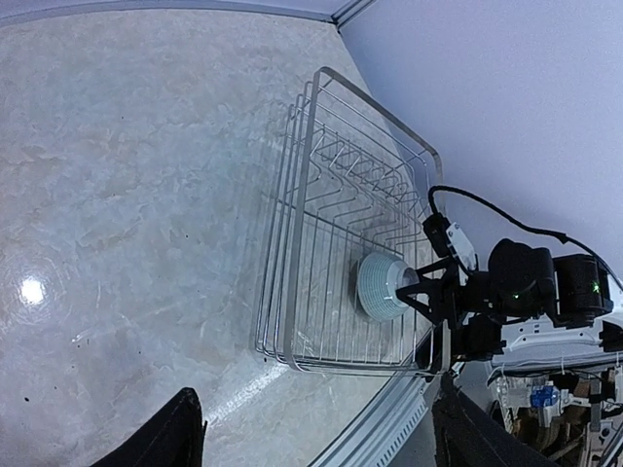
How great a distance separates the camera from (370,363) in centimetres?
52.0

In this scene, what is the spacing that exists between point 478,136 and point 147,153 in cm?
64.1

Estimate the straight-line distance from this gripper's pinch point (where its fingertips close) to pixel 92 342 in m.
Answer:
0.297

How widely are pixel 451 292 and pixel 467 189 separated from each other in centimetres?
39.6

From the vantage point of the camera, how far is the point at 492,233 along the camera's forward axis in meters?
0.717

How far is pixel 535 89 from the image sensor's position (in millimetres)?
546

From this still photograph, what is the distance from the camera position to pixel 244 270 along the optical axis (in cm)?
42.2

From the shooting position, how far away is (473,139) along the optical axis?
67.9 cm

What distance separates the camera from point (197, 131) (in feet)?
1.379

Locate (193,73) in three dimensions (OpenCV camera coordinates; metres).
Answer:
(-0.170, -0.229, 0.435)

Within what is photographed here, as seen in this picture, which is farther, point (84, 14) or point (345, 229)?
point (345, 229)

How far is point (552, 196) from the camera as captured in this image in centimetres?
59.7

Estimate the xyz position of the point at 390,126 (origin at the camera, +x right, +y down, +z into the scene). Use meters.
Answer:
(0.180, -0.247, 0.753)

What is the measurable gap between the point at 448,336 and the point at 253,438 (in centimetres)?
27.7

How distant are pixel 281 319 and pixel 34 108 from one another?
40.5 cm

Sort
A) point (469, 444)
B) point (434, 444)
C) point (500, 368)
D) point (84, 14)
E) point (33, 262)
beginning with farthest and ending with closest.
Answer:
point (500, 368) → point (434, 444) → point (84, 14) → point (33, 262) → point (469, 444)

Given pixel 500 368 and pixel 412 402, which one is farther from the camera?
pixel 500 368

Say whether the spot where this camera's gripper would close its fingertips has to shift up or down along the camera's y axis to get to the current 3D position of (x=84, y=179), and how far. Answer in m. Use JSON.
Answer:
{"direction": "up", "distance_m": 0.110}

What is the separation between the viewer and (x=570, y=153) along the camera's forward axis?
1.776 feet

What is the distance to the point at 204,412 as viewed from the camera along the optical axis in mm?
341

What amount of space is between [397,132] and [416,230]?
0.773 feet

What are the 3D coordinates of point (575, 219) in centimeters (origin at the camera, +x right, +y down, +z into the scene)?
(55.1, -3.1, 57.4)

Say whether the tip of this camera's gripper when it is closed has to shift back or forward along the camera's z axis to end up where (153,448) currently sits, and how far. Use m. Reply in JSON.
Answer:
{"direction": "back", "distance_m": 0.032}

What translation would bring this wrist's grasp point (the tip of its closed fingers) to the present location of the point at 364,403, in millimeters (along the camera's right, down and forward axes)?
(81, 216, 401)

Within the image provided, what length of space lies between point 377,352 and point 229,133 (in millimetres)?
411

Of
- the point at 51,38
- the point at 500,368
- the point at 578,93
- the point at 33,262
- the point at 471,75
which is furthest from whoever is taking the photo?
the point at 500,368

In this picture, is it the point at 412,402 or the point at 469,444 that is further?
the point at 412,402
